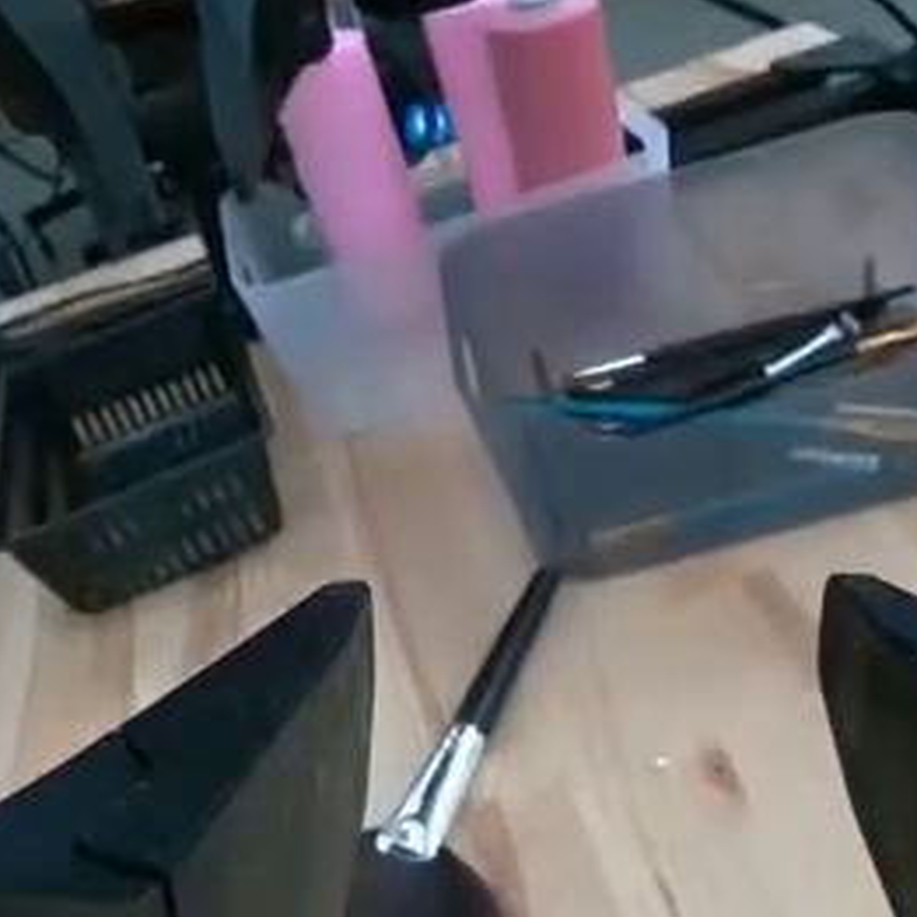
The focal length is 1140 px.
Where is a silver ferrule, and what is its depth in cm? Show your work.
Location: (421, 824)
Edges: (399, 855), (482, 733)
Apparent span = sqrt((482 - 399)^2 + (855 - 733)^2) = 148 px
Actual span: about 4.3 cm
Depth = focal length * actual span / apparent span = 1140 * 4.3 / 148 = 33.1 cm
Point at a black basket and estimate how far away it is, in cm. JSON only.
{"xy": [134, 404], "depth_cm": 55.3}
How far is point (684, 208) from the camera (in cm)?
46.7
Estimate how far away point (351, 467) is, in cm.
49.0
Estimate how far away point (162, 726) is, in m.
0.08
